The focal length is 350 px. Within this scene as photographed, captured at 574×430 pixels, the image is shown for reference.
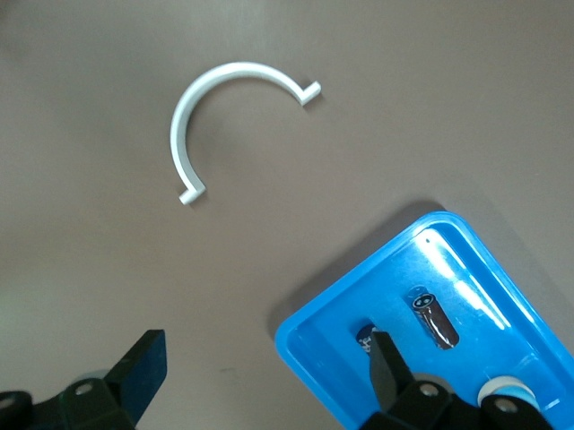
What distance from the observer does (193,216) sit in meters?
0.42

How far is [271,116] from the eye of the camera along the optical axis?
1.300 ft

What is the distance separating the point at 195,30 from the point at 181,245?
250 mm

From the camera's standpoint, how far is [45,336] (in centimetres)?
46.6

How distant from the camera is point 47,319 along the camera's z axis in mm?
461

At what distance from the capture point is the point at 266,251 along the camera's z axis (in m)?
0.42

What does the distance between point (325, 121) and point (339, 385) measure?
1.077ft

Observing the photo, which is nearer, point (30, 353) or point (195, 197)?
point (195, 197)

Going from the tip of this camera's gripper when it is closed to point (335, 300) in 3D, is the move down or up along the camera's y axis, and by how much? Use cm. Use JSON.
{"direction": "down", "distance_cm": 3.9}

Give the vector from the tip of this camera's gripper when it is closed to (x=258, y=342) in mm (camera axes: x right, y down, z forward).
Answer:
(-30, 98, 284)

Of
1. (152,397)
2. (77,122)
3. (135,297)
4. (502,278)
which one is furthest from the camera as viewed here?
(135,297)

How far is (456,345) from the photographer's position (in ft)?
1.41

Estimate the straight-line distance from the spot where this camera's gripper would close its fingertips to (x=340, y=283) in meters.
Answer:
0.24

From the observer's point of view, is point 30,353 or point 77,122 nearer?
point 77,122

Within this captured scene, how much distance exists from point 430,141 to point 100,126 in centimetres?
38.5

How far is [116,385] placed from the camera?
11.3 centimetres

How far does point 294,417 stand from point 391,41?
48.1cm

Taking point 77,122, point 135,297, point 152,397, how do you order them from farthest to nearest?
point 135,297, point 77,122, point 152,397

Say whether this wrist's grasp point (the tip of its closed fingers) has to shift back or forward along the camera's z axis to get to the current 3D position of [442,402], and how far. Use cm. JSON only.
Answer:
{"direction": "back", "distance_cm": 6.6}

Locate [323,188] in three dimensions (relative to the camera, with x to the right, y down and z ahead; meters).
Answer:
(0.039, -0.035, 0.408)

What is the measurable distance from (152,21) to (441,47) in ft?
1.05

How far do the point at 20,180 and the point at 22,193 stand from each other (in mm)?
17

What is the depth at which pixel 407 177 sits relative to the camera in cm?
39.9

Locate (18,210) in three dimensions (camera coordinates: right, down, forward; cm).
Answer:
(-34.4, -1.0, 43.6)

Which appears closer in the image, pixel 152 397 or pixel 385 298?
pixel 152 397

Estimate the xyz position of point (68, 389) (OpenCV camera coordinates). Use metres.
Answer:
(-0.068, 0.052, 0.105)

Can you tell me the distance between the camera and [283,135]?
399 millimetres
